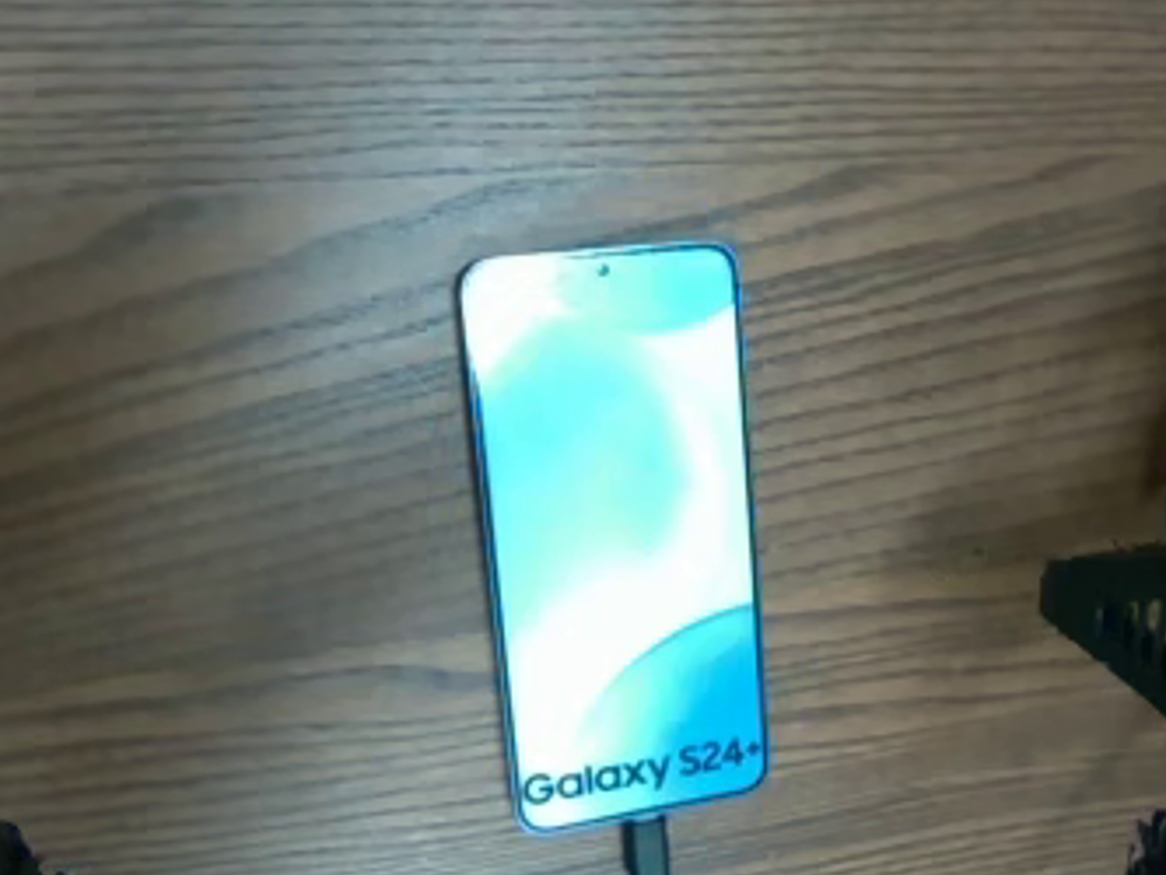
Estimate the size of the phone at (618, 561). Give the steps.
Actual size: about 15.7 cm
Endpoints: (595, 250), (637, 812)
Size in pixels = sqrt((637 - 595)^2 + (812 - 250)^2) = 564 px
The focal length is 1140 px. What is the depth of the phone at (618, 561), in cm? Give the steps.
Depth = focal length * actual size / size in pixels = 1140 * 15.7 / 564 = 31.7 cm
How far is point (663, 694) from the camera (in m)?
0.32
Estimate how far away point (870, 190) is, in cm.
32.4
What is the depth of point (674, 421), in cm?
30.9
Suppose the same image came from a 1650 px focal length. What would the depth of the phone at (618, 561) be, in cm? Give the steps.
Depth = focal length * actual size / size in pixels = 1650 * 15.7 / 564 = 45.9 cm
